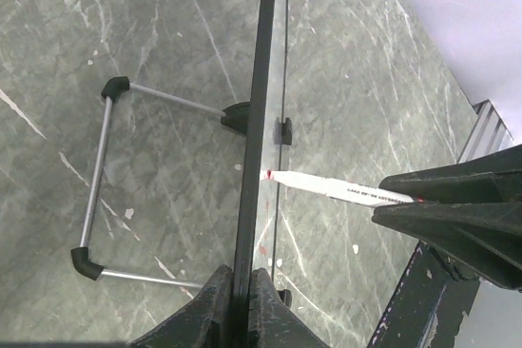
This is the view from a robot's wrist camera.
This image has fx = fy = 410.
**Question:** Align with the marker: left or right?
[A] right
[B] left
**Answer:** [A]

**Question:** How far must the jaws travel forward to reach the level of the marker?
[A] 6 centimeters
[B] 13 centimeters
**Answer:** [A]

